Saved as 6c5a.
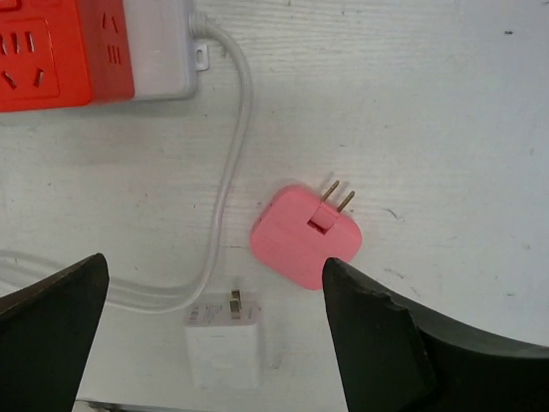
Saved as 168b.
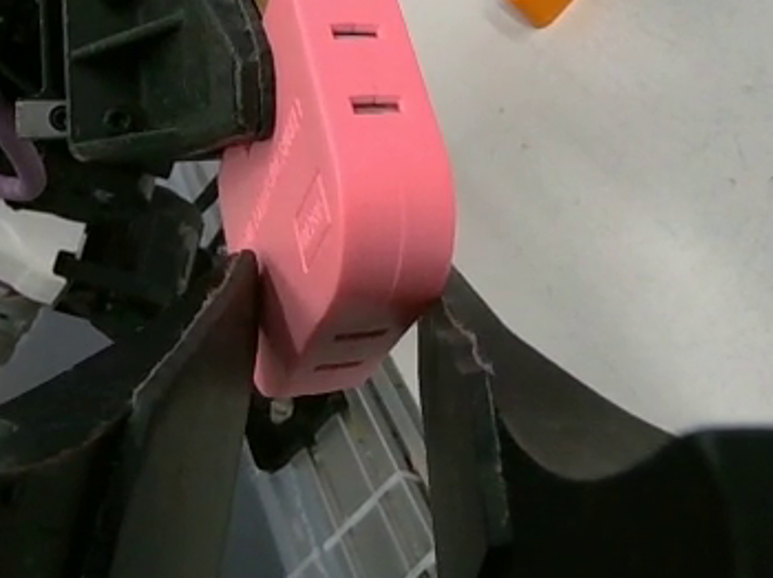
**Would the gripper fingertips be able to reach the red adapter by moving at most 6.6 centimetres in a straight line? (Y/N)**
Y

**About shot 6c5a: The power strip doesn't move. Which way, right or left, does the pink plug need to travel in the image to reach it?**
left

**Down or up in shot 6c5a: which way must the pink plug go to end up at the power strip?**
up

